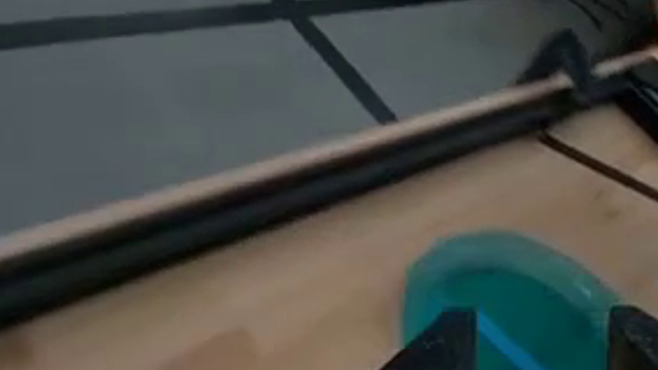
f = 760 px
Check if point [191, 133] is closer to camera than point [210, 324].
No
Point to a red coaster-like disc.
Not in this picture
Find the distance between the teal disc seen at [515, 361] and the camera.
Around 15.1 inches
